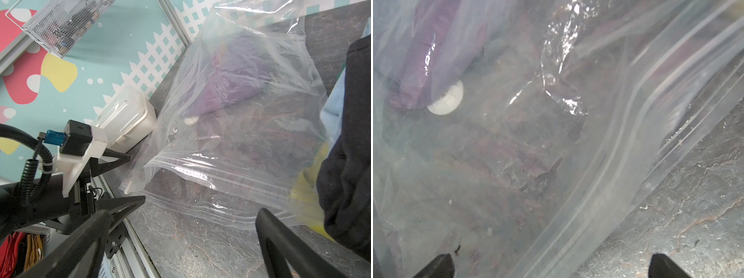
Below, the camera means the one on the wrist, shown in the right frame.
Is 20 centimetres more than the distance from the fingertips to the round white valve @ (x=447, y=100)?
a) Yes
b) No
b) No
